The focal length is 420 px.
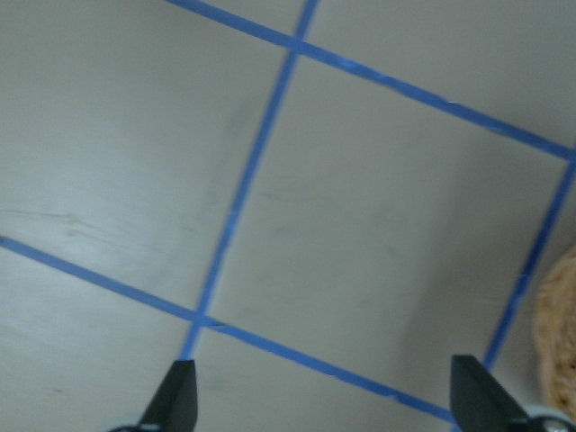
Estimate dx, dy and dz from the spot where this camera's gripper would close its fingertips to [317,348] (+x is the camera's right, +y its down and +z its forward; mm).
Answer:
(11, 53, 188)

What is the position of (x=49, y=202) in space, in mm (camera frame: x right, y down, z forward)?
(-198, -11, 343)

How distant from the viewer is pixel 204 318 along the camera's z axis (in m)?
0.349

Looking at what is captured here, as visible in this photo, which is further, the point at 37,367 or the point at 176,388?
the point at 37,367

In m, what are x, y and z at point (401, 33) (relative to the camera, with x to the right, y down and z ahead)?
(0.085, -0.138, 0.317)

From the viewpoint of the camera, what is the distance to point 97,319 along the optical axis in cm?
35.3

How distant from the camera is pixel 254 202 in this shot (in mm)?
336

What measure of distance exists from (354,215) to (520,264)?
0.138 metres

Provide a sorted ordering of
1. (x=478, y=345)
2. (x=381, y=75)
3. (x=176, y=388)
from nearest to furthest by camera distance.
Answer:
(x=176, y=388)
(x=381, y=75)
(x=478, y=345)

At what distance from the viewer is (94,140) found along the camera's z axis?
33.5cm

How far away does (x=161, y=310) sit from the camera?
1.147ft

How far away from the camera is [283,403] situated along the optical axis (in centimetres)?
35.5

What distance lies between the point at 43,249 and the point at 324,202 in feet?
0.774

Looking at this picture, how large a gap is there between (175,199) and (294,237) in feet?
0.330

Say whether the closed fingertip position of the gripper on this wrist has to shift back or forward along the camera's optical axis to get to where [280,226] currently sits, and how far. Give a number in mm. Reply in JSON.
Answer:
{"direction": "forward", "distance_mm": 177}

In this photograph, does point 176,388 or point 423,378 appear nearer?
point 176,388

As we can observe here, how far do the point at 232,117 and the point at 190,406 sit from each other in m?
0.238

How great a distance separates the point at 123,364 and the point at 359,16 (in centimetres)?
34.1

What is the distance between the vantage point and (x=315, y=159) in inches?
13.01

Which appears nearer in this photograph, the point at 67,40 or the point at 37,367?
the point at 67,40

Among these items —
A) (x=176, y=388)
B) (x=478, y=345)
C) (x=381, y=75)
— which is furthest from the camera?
(x=478, y=345)

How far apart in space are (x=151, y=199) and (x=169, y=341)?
120mm

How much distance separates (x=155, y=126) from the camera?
332mm

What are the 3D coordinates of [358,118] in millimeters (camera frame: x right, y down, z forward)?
(53, -76, 325)

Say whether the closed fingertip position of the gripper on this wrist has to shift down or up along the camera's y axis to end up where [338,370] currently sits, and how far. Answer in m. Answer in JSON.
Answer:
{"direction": "down", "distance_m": 0.071}

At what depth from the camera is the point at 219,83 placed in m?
0.326

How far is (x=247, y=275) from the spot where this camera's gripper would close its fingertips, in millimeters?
189
